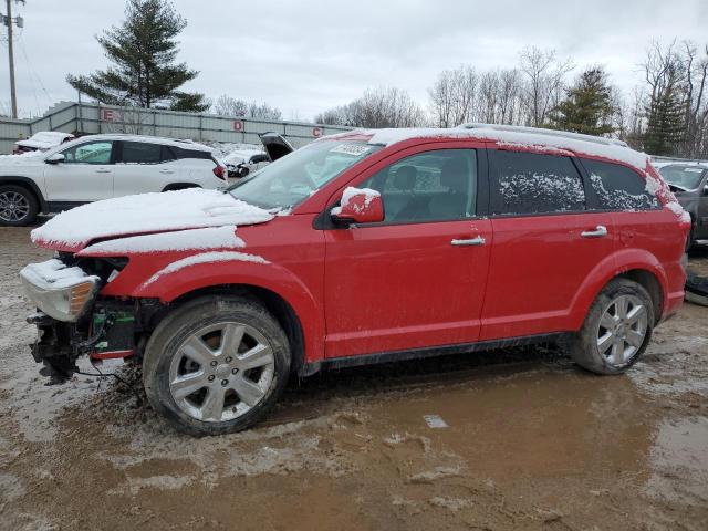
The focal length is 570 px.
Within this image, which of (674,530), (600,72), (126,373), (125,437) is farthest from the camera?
(600,72)

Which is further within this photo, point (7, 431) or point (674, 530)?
point (7, 431)

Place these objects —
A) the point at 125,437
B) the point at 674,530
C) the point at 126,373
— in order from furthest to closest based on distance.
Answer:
the point at 126,373
the point at 125,437
the point at 674,530

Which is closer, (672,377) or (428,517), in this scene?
(428,517)

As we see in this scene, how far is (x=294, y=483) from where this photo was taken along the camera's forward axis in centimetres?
289

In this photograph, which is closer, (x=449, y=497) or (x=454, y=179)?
(x=449, y=497)

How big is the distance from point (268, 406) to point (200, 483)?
2.11 feet

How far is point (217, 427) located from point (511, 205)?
93.8 inches

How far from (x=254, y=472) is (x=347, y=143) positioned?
2.26 metres

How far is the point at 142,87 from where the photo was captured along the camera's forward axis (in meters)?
39.0

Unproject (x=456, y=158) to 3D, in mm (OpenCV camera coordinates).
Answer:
(683, -712, 3826)

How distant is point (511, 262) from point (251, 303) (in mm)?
1768

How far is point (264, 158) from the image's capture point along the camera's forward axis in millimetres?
7699

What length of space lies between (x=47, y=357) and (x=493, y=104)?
192 ft

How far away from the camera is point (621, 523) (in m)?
2.70

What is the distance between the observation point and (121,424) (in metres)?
3.40

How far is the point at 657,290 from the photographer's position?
15.0 ft

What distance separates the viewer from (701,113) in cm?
4925

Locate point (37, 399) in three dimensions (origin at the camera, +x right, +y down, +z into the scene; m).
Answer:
(-2.04, 0.86, 3.68)

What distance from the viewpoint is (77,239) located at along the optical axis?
302 centimetres

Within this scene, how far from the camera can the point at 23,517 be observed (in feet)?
8.38

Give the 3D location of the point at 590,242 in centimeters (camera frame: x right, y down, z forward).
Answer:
(171, -16, 414)

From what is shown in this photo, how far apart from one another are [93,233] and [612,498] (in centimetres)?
299
